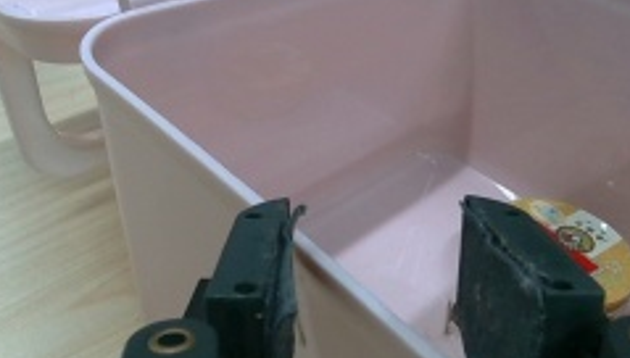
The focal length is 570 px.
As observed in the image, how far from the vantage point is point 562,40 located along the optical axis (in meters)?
0.268

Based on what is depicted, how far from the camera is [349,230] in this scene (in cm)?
28.3

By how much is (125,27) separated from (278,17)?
60 millimetres

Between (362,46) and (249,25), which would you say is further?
(362,46)

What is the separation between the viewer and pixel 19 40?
8.37 inches

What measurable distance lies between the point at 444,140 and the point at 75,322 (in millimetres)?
213

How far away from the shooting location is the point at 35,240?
0.894 feet

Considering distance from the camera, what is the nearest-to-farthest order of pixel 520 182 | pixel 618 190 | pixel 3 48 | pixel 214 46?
pixel 214 46, pixel 3 48, pixel 618 190, pixel 520 182

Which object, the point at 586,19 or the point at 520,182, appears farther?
the point at 520,182

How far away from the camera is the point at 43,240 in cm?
27.3

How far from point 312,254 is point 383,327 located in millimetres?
17

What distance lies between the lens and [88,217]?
28.8 cm

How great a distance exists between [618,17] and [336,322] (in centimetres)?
21.8

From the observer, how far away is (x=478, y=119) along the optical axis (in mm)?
320

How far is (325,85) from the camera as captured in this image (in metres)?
0.250

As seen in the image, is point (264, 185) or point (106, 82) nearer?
point (106, 82)

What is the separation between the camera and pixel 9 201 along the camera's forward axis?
0.291 meters

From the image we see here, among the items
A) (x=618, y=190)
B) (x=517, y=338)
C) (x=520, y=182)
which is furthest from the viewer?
(x=520, y=182)

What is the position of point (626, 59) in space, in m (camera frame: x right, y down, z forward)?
(0.137, -0.053, 0.249)

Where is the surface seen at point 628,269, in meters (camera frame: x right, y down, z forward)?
(0.136, 0.039, 0.241)

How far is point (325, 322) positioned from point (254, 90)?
13.8 cm

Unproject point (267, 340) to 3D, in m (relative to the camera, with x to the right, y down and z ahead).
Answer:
(-0.006, 0.021, 0.073)

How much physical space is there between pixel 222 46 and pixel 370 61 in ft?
0.275
